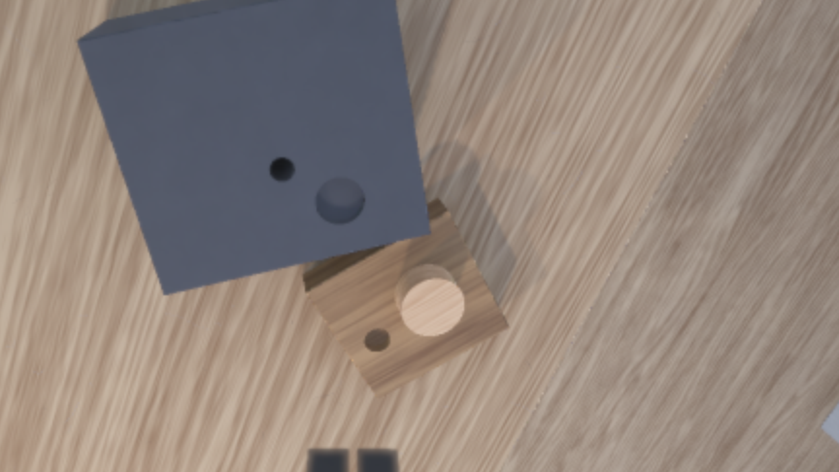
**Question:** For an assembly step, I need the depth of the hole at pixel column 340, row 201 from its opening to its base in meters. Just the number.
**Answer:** 0.003

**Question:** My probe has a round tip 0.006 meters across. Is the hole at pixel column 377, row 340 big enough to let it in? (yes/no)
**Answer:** Yes

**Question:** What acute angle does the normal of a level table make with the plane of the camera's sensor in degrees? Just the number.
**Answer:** 64

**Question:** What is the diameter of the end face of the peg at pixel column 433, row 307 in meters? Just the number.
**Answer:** 0.026

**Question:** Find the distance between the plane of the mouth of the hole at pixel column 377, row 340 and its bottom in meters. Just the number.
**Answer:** 0.005

